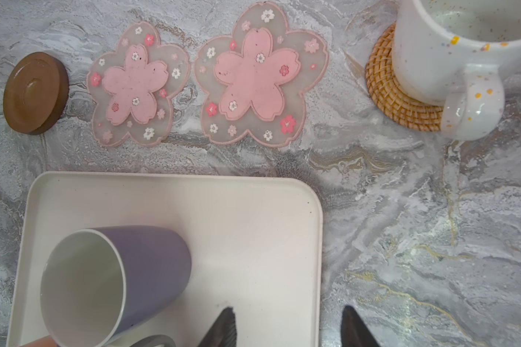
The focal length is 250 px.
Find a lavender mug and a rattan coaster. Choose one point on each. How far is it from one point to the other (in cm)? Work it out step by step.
Lavender mug: pixel (144, 266), depth ~ 20.5 cm
Rattan coaster: pixel (386, 86), depth ~ 23.0 cm
Difference in the image plane ~ 25.6 cm
Depth difference = 23.0 - 20.5 = 2.5 cm
Distance = sqrt(difference in the image plane**2 + depth difference**2) = sqrt(25.6**2 + 2.5**2) = 25.7 cm
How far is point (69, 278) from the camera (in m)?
0.217
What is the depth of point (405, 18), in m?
0.155
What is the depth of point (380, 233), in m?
0.224
